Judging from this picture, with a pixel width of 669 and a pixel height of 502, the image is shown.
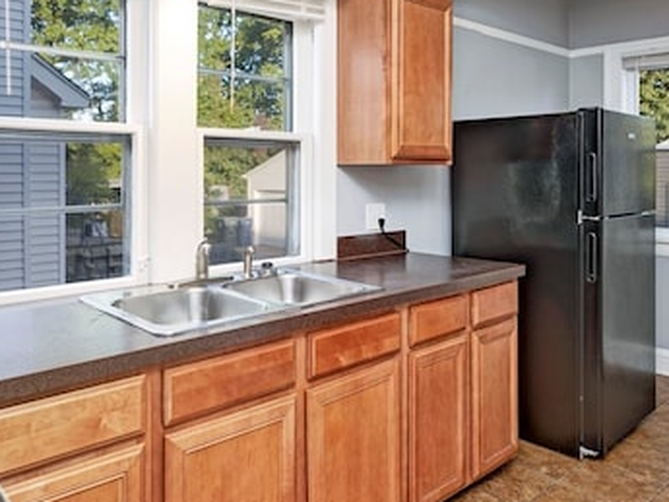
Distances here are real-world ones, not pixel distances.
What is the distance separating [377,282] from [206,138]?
0.88 meters

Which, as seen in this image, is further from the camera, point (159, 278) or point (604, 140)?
point (604, 140)

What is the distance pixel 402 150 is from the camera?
2.64 meters

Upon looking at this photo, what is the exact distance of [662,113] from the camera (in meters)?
4.05

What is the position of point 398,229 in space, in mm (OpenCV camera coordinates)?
(323, -117, 3096)

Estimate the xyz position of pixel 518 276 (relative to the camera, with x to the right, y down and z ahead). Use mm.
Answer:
(809, 103, 2722)

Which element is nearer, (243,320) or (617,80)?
(243,320)

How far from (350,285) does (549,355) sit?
1255 mm

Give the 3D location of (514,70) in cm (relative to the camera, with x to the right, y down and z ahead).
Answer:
(114, -116, 380)

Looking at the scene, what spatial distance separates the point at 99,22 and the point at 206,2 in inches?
17.0

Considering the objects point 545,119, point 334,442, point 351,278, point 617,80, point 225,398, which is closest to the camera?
point 225,398

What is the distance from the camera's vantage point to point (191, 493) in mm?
1582

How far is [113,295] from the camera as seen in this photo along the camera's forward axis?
195 cm

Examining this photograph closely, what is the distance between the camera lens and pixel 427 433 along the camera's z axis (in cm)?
231

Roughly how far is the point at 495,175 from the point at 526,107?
3.76 feet

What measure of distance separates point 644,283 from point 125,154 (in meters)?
2.64

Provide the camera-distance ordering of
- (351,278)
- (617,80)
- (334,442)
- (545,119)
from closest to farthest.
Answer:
1. (334,442)
2. (351,278)
3. (545,119)
4. (617,80)

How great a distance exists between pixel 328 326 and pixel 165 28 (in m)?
1.23

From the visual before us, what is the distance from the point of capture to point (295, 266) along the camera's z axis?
2619 mm

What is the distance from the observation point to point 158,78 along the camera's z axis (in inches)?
83.4

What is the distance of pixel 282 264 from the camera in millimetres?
2642

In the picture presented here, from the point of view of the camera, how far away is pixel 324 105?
2.71 metres

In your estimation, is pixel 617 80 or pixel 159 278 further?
pixel 617 80
